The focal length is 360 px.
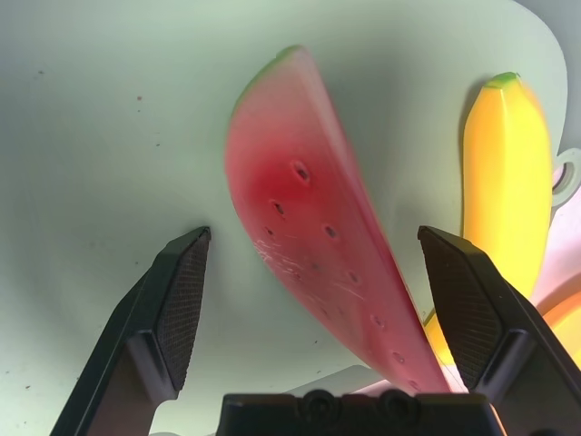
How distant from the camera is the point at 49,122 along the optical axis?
0.321ft

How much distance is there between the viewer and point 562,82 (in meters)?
0.155

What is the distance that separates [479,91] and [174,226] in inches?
5.12

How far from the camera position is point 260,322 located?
15.3 cm

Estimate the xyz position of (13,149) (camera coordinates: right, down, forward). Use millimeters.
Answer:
(-75, -19, 97)

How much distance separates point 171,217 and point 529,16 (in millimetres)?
154

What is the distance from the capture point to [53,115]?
0.320 feet

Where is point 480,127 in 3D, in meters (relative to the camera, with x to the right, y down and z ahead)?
(0.080, -0.037, 0.145)

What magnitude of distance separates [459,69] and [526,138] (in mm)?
39

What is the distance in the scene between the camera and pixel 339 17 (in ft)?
0.367

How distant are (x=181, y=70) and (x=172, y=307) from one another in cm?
6.7

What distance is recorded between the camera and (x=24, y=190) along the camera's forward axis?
0.102 m

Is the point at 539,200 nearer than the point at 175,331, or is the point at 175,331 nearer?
the point at 175,331

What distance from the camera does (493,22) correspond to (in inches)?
5.18

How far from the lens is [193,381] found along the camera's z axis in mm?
152

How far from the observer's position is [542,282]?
0.224 meters

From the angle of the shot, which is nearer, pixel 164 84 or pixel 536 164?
pixel 164 84

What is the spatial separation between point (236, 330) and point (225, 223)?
5.0 cm

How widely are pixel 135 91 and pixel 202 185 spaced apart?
0.115 feet

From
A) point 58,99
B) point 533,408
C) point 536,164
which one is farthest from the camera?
point 536,164

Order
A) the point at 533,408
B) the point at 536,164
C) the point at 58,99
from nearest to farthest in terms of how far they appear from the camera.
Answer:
the point at 533,408 → the point at 58,99 → the point at 536,164

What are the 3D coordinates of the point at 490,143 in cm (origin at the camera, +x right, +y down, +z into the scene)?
(8.4, -3.0, 14.5)
